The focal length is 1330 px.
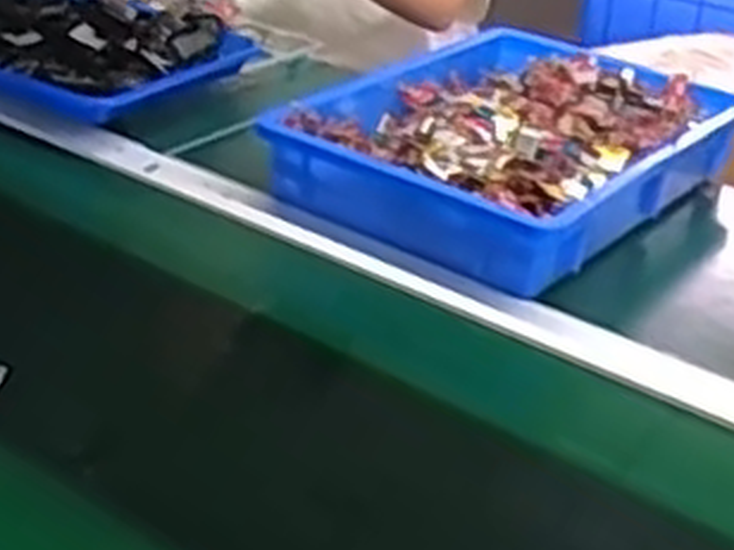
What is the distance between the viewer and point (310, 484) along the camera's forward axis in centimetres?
123.4

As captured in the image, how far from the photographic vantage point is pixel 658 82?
3.720ft

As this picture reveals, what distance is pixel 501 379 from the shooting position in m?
1.196

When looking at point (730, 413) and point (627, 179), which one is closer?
point (730, 413)

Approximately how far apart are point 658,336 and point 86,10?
553 mm

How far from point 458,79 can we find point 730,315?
33.7 cm

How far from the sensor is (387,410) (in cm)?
123.9

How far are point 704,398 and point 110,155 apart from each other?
0.450m

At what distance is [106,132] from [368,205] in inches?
9.01

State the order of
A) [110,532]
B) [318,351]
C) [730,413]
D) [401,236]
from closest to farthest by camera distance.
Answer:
[110,532] → [730,413] → [401,236] → [318,351]

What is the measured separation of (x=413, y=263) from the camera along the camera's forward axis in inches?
37.07

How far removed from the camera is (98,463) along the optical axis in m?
1.057

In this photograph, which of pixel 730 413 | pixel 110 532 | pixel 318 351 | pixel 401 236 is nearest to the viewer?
pixel 110 532

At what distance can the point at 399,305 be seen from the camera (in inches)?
45.26

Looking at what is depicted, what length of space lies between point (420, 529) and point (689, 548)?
251mm

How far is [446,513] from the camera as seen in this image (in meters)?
1.282

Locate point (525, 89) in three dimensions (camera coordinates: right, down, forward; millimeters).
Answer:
(122, -147, 1066)

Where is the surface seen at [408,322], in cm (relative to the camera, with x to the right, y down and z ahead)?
(3.2, 3.9, 115.7)

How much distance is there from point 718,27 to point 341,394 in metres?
1.792

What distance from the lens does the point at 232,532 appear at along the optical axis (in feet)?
3.983

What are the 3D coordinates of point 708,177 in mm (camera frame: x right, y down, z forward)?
(256, -77, 1065)

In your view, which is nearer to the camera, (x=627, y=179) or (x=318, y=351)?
(x=627, y=179)
